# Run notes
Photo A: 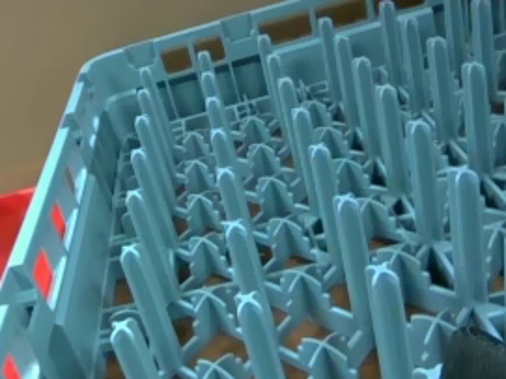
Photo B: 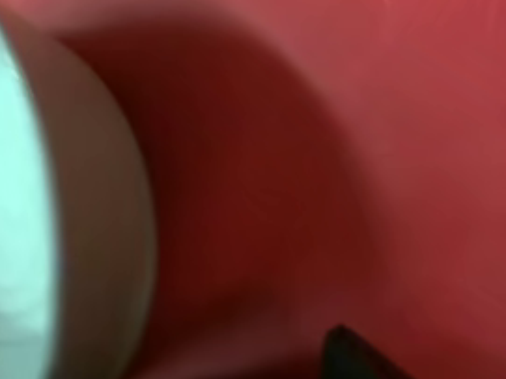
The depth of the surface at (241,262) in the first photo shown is 362 millimeters.
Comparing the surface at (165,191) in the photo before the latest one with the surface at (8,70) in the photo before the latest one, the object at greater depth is the surface at (8,70) in the photo before the latest one.
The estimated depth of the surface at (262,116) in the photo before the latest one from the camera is 556 millimeters.
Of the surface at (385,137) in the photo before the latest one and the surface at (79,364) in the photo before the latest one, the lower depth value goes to the surface at (79,364) in the photo before the latest one.
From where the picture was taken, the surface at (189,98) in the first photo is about 589 millimeters away.
